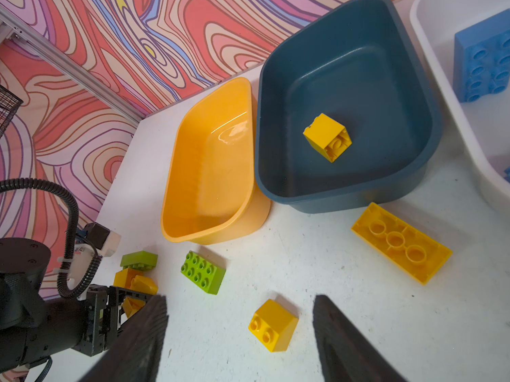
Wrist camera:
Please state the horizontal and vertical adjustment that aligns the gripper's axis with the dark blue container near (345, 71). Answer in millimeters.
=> right 159, up 68
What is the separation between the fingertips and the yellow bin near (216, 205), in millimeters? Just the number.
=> 277
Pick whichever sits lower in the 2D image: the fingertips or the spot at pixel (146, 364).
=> The spot at pixel (146, 364).
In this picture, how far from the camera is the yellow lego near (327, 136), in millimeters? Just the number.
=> 258
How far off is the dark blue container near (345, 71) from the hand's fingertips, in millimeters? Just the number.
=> 336
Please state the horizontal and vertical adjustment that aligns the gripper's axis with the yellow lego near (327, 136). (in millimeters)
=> right 107, up 10
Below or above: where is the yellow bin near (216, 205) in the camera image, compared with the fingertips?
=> Above.
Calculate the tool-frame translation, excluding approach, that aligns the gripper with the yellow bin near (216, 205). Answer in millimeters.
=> left 28, down 117
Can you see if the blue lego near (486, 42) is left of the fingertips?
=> No.
